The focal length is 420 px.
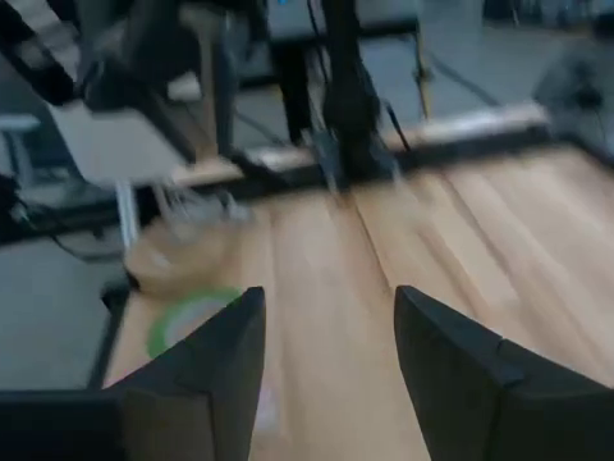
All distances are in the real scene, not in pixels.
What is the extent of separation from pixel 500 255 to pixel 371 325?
0.20 m

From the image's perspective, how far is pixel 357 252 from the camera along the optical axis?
0.56 m

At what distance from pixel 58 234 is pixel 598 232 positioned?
822 millimetres

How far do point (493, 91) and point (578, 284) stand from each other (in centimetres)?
307.3

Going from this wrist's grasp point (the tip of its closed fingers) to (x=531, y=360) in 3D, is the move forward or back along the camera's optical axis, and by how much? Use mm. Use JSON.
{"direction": "back", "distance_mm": 41}

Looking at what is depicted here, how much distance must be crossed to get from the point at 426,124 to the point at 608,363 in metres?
0.56

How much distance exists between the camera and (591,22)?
388.4 cm

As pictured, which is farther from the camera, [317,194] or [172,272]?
[317,194]

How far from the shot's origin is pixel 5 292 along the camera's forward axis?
195.7cm

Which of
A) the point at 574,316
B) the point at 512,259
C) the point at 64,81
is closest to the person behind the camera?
the point at 64,81

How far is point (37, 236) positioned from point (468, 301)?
2.262ft

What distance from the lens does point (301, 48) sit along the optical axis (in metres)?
1.10

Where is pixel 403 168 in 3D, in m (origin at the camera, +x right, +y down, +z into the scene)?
(0.162, -0.105, 0.708)

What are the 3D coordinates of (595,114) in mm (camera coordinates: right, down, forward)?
(1432, -576, 2096)

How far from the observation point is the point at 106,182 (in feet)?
1.43

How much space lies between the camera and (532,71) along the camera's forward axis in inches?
132.00

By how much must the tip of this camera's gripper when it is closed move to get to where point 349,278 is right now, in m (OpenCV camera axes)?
(0.046, 0.041, 0.418)

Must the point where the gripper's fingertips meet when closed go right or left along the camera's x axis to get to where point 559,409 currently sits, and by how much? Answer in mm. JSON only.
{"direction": "right", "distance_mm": 23}

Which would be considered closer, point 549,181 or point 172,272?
point 172,272

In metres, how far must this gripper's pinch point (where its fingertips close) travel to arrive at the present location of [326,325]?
0.37

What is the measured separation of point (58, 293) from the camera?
1.90 metres

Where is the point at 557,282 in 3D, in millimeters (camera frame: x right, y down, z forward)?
(286, 59, 481)

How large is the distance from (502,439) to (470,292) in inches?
17.82

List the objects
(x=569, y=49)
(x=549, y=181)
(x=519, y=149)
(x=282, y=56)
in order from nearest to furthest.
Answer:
(x=549, y=181)
(x=519, y=149)
(x=282, y=56)
(x=569, y=49)

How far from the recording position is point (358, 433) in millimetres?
368

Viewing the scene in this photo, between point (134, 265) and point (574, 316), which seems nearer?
point (574, 316)

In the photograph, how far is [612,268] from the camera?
19.26 inches
